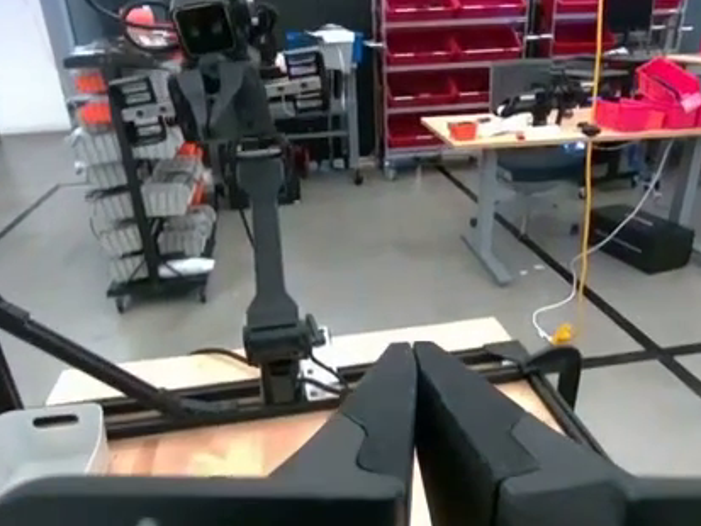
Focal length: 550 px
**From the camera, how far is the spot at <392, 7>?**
13.8 ft

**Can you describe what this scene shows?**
A dark gripper reaches over a wooden work surface with a black frame, where an upright black arm holds a camera-like device. Behind it is a workshop with a grey floor, a desk, a cart of containers and shelves of bins.

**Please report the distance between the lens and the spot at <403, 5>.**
13.8 ft

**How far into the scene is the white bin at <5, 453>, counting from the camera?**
2.2 ft

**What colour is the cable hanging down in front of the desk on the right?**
The hanging cable is yellow.

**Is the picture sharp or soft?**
The picture is somewhat soft, with little fine detail in the background.

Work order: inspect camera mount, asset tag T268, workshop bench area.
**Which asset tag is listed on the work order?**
Asset tag T268

